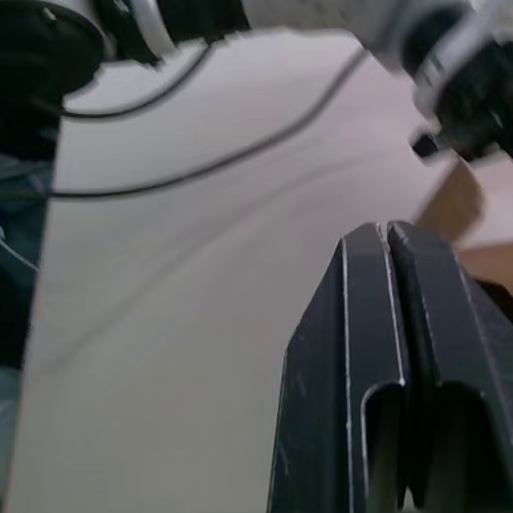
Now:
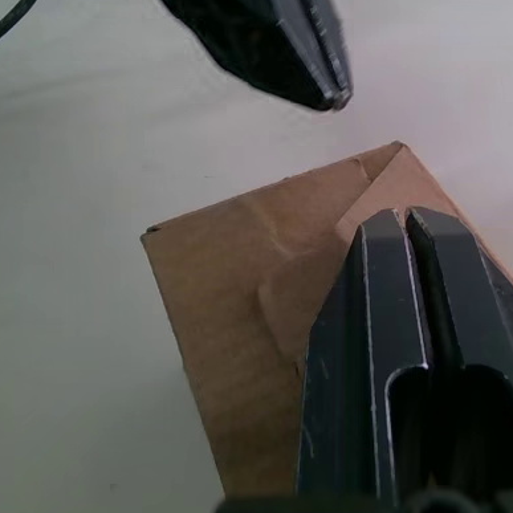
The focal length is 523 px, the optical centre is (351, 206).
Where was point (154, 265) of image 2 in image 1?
hidden
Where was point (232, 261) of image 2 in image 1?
hidden
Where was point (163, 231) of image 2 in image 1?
hidden
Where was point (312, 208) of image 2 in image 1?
hidden
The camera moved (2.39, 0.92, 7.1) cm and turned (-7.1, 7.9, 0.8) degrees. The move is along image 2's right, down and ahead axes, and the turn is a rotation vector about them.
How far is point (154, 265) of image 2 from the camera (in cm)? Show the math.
Same point in image 1: hidden, so can't triangulate
Estimated depth: about 10.9 cm
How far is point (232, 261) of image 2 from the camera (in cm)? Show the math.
Same point in image 1: hidden, so can't triangulate
Estimated depth: about 10.7 cm
